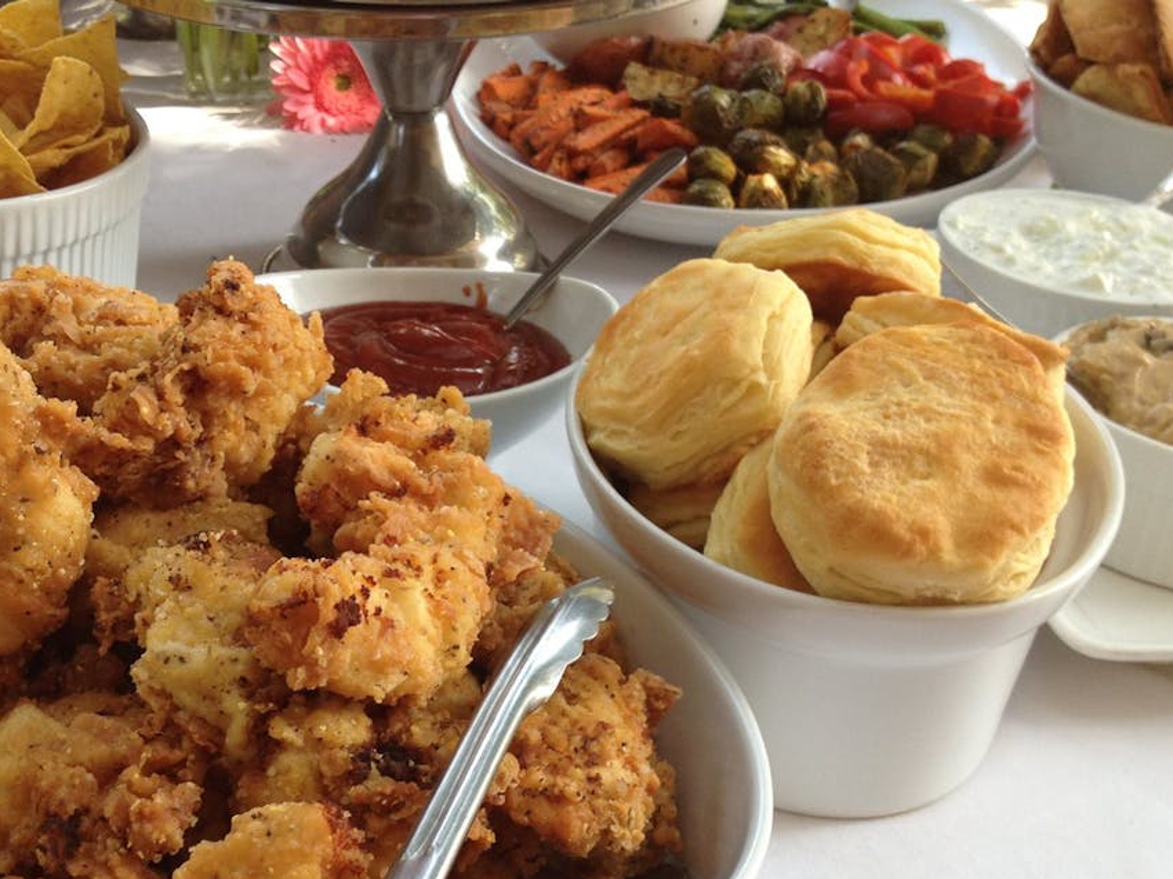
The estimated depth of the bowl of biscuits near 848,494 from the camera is 69 cm.
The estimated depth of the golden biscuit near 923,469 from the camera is 71 cm.
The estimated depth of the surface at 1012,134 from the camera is 125 cm.
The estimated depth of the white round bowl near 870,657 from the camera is 71 cm.
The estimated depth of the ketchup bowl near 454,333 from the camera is 94 cm.
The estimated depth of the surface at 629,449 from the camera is 77 cm.
